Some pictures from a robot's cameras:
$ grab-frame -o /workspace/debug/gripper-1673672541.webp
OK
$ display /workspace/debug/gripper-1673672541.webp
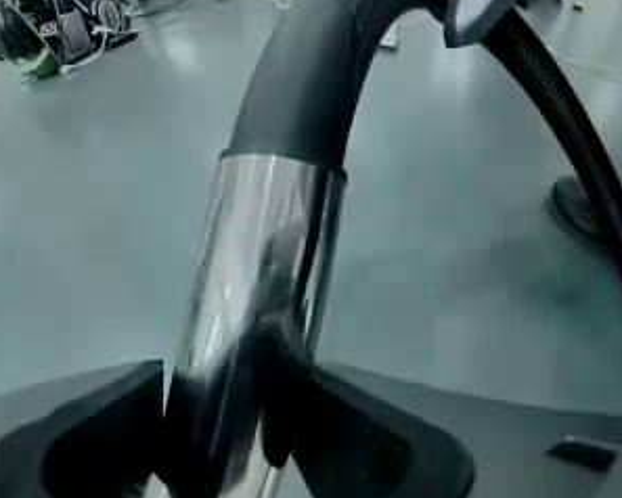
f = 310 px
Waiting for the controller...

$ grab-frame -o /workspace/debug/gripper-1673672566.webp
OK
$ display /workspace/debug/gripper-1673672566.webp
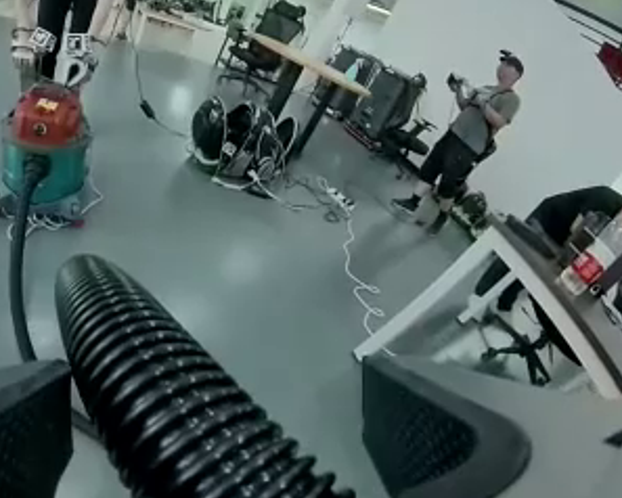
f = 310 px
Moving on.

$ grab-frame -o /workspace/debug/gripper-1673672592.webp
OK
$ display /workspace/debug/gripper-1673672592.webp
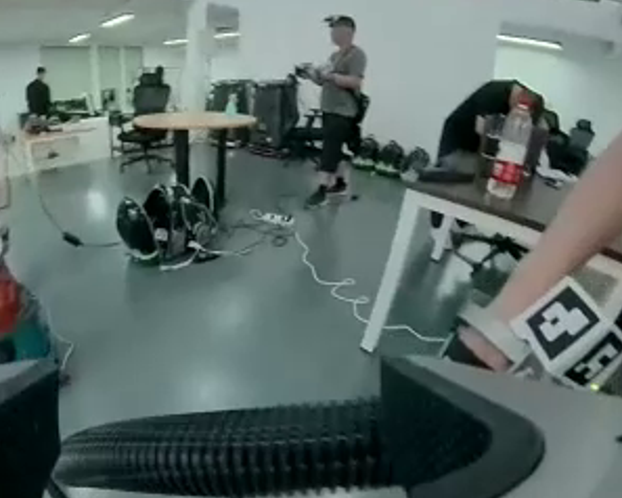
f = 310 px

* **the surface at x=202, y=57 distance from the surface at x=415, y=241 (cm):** 401
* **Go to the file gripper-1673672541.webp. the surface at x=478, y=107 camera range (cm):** 57
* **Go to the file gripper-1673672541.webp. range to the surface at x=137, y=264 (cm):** 39
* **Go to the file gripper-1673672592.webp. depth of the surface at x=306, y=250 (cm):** 213
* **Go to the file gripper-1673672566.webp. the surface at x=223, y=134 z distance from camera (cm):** 155
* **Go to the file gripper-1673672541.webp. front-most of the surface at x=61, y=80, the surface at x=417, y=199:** surface at x=417, y=199
